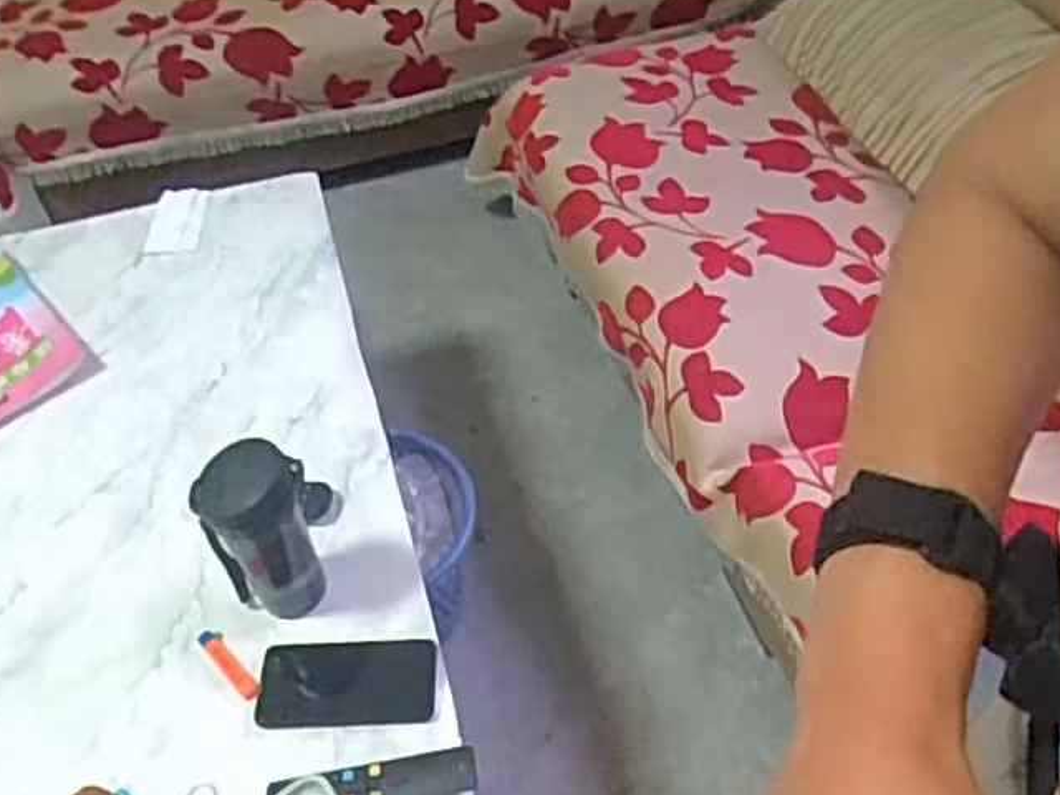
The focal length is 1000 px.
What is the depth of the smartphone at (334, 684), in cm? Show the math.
Edge pixels: (259, 687), (436, 681)
True span across the view ≈ 16.5 cm
Span in pixels = sqrt((436 - 259)^2 + (687 - 681)^2) = 177 px
Distance = focal length * true span / span in pixels = 1000 * 16.5 / 177 = 93.2 cm
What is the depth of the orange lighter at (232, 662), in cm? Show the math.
Edge pixels: (202, 632), (255, 699)
True span across the view ≈ 8.1 cm
Span in pixels = sqrt((255 - 202)^2 + (699 - 632)^2) = 85 px
Distance = focal length * true span / span in pixels = 1000 * 8.1 / 85 = 95.3 cm
